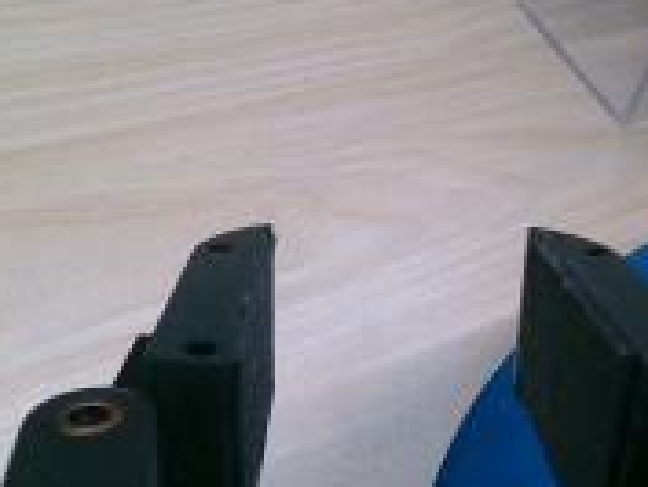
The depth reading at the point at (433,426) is 7 inches.
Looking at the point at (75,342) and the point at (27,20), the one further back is the point at (27,20).
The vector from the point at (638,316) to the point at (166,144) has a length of 6 inches.
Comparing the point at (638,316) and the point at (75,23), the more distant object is the point at (75,23).
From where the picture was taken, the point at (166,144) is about 9 inches away.
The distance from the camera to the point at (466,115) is 9 inches.
